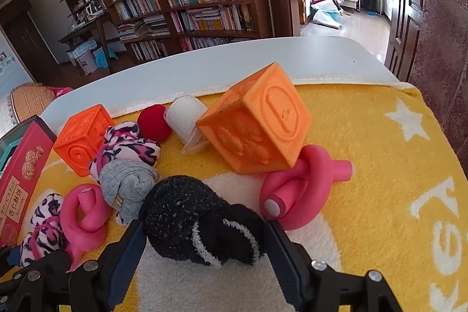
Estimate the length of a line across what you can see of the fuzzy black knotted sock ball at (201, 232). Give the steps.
Physical span ~ 4.3 cm
Endpoints: (197, 263), (209, 187)
Apparent span = sqrt((209 - 197)**2 + (263 - 187)**2) = 77 px
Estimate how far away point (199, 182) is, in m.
0.13
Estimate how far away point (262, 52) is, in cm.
29.5
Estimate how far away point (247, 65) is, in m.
0.28
